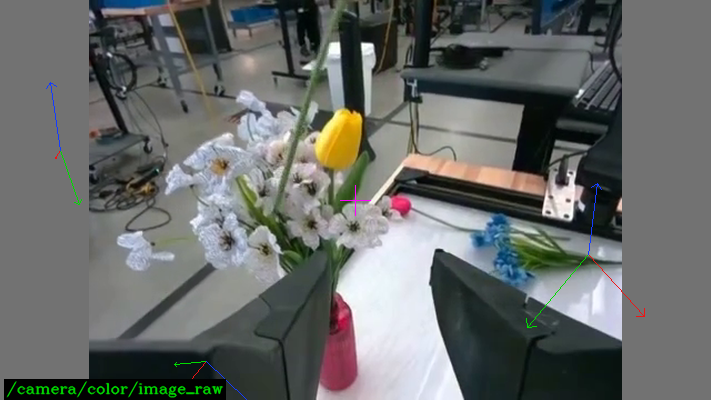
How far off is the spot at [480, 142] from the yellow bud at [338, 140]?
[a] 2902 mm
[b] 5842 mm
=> a
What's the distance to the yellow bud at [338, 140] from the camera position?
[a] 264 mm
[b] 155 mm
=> a
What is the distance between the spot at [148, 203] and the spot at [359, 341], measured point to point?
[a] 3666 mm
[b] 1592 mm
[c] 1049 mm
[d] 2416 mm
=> d
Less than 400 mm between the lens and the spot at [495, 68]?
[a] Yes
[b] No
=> b
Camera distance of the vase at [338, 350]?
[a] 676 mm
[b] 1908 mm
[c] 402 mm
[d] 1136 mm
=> c
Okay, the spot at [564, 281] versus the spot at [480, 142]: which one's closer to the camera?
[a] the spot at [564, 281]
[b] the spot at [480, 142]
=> a
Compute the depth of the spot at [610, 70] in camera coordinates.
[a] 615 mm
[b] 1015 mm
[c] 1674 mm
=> b
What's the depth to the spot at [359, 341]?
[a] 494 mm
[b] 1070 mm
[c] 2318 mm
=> a
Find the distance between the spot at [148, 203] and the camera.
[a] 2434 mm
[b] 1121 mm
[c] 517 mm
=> a
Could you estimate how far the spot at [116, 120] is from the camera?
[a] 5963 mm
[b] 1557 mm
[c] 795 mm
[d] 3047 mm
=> d
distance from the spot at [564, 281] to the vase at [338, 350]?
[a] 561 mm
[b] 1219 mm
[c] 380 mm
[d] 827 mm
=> c
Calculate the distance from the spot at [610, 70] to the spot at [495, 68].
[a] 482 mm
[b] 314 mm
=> b
